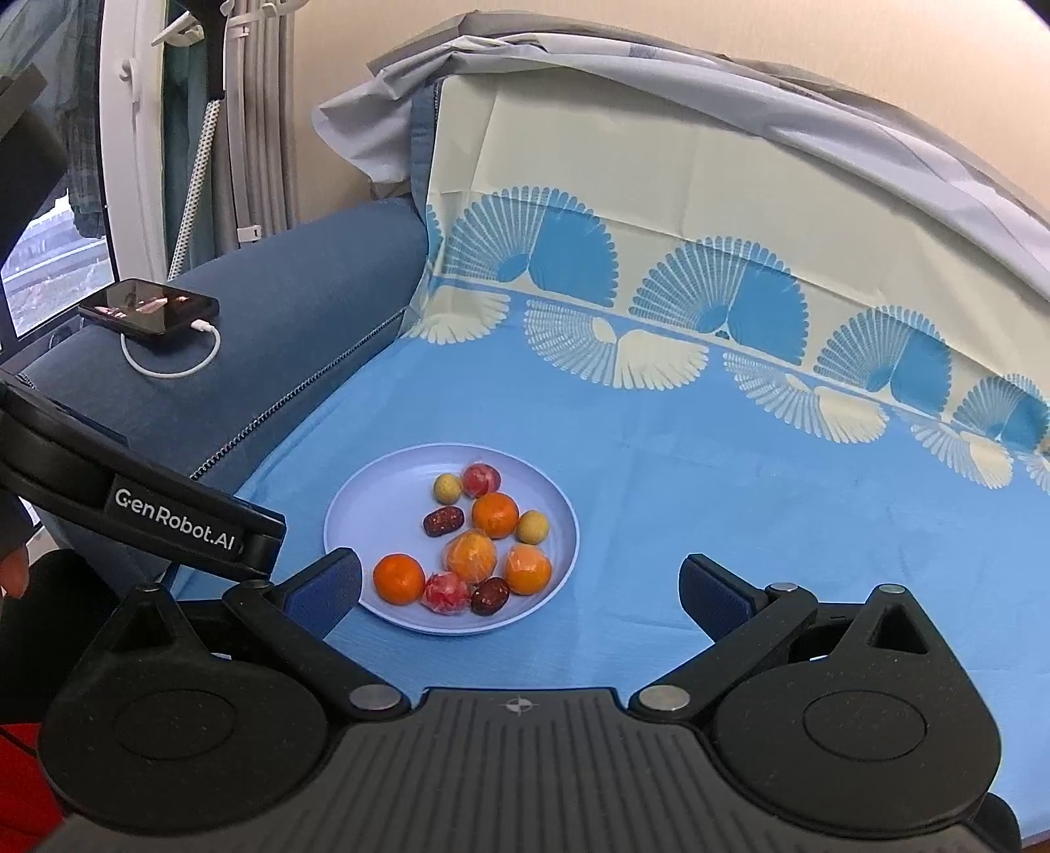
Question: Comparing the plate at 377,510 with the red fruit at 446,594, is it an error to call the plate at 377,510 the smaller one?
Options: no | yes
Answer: yes

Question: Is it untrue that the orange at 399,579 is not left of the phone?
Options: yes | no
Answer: no

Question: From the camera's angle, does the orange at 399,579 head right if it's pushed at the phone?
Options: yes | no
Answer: no

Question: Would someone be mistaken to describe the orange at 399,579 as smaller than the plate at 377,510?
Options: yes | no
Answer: no

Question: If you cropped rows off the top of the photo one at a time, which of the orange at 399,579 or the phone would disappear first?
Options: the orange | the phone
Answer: the phone

